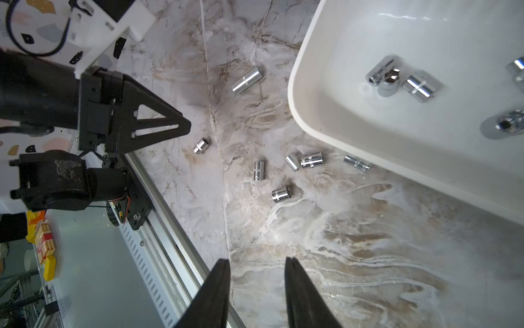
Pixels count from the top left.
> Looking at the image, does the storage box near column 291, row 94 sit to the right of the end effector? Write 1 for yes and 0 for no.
1
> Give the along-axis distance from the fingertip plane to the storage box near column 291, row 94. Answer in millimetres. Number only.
126
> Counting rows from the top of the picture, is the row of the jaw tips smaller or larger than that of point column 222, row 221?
larger
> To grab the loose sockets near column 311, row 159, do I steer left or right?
right
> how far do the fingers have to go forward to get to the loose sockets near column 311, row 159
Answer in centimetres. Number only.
13.4
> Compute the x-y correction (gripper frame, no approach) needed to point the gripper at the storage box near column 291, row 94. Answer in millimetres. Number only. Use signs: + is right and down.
[31, -64]
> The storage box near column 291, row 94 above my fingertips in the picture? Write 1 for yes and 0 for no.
1
